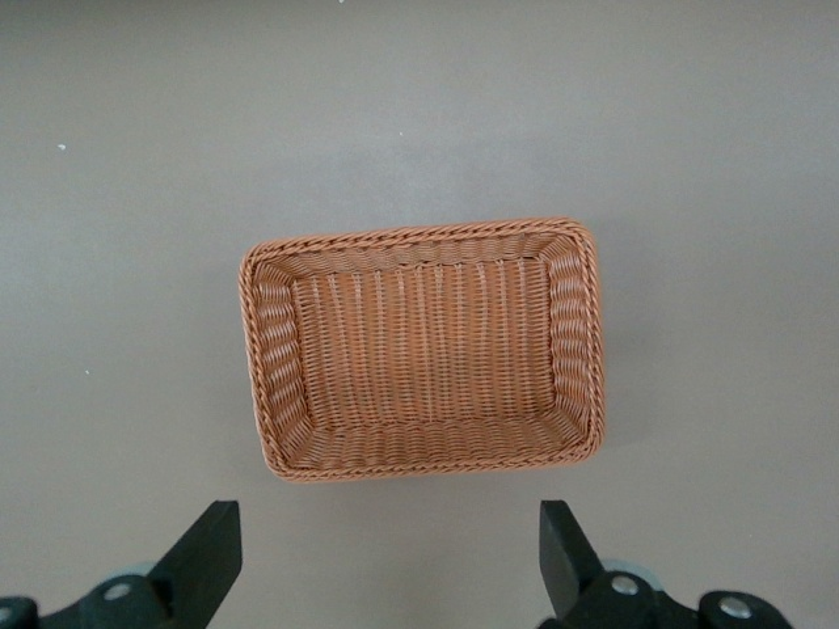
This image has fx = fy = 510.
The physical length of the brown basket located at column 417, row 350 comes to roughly 33.8 cm.
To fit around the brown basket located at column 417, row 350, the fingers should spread 24.0 cm.
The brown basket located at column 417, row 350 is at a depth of 54.9 cm.
